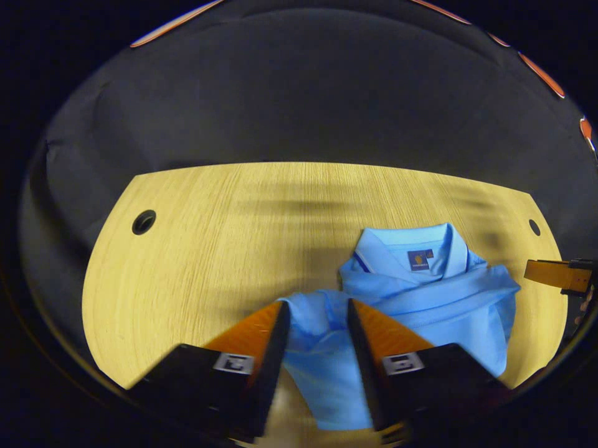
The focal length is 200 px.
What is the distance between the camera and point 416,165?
1.016 ft

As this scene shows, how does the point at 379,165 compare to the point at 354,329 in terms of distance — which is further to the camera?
the point at 379,165

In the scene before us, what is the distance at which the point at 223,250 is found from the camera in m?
0.247

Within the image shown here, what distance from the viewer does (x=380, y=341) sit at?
84 millimetres

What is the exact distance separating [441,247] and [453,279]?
58mm

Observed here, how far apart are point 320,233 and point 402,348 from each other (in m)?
0.196

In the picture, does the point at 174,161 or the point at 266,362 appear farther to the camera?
the point at 174,161

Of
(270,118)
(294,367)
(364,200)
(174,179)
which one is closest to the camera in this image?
(294,367)

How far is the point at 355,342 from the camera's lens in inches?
3.91

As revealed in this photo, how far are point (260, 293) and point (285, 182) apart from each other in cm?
20.2

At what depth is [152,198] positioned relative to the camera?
1.054ft

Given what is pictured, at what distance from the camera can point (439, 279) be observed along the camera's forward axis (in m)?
0.195

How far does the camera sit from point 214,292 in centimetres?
21.1

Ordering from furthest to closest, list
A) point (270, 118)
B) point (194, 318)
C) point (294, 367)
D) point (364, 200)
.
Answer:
1. point (364, 200)
2. point (270, 118)
3. point (194, 318)
4. point (294, 367)

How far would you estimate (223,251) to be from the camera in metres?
0.247

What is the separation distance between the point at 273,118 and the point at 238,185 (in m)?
0.139

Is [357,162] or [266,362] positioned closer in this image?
[266,362]

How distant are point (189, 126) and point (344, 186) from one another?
284 millimetres

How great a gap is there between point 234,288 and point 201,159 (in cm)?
26.6

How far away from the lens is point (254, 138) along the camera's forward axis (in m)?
0.281

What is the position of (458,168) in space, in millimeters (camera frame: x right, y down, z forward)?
(312, -131, 289)

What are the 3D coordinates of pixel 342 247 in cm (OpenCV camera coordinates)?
(5.5, 3.4, 24.3)

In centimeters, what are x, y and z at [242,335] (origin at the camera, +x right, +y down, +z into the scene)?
(-3.4, 7.2, 9.5)
